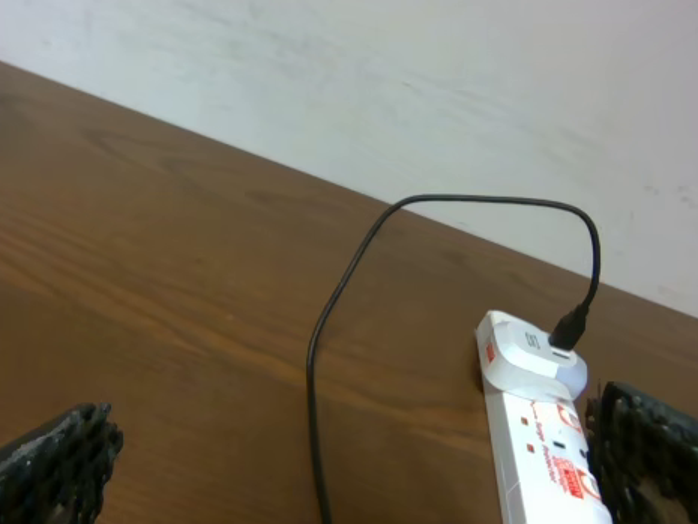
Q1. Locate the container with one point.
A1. No container visible.

